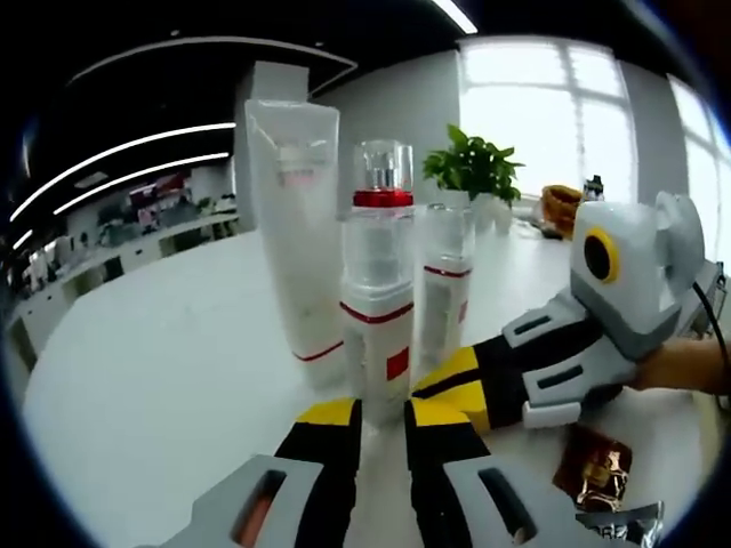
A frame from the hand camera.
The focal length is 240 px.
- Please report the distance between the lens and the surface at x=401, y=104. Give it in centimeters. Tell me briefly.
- Measured from the camera, the surface at x=401, y=104 is 210.2 cm away.
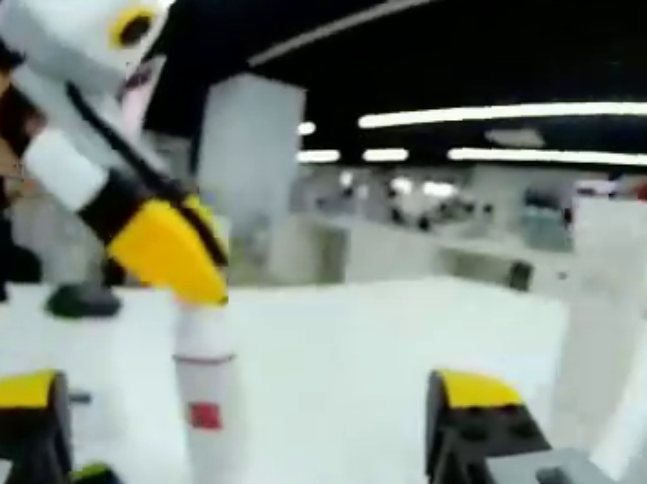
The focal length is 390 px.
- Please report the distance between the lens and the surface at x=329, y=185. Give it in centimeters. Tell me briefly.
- Measured from the camera, the surface at x=329, y=185 is 494.7 cm away.
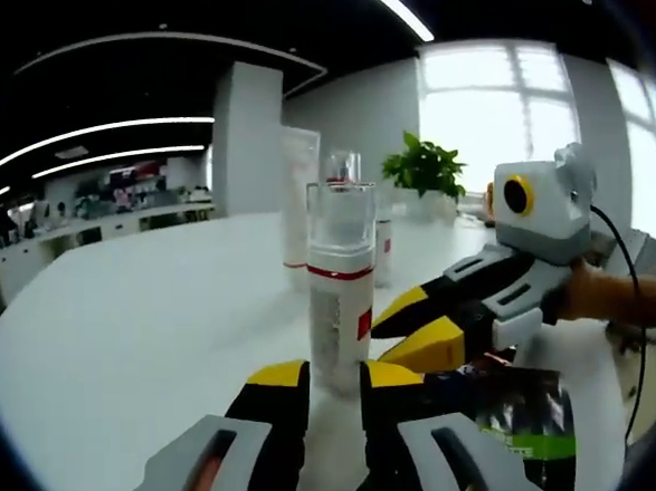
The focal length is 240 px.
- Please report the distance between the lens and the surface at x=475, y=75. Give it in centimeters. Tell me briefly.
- Measured from the camera, the surface at x=475, y=75 is 154.2 cm away.
